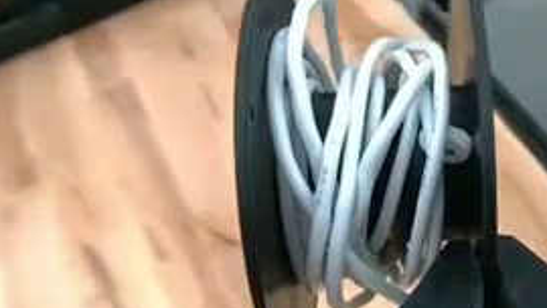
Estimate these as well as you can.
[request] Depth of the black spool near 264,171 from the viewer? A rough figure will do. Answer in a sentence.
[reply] Along the camera's viewing axis, the black spool near 264,171 is 12 centimeters out.
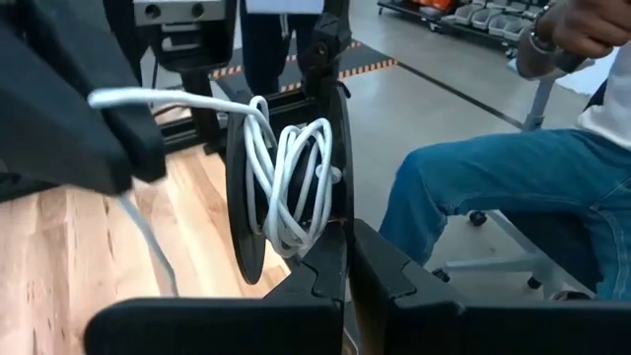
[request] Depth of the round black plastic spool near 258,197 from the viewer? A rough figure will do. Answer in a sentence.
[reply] Along the camera's viewing axis, the round black plastic spool near 258,197 is 11 centimeters out.
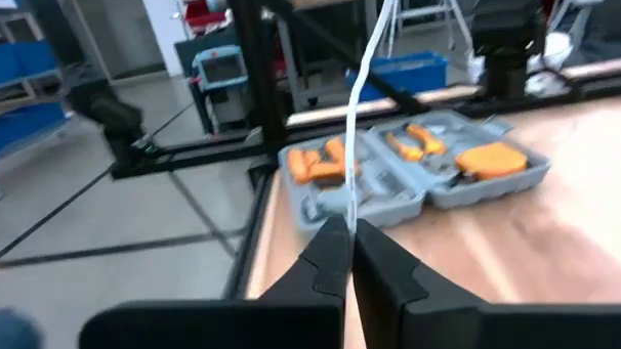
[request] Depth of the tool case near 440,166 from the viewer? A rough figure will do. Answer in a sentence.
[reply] Along the camera's viewing axis, the tool case near 440,166 is 34 centimeters out.
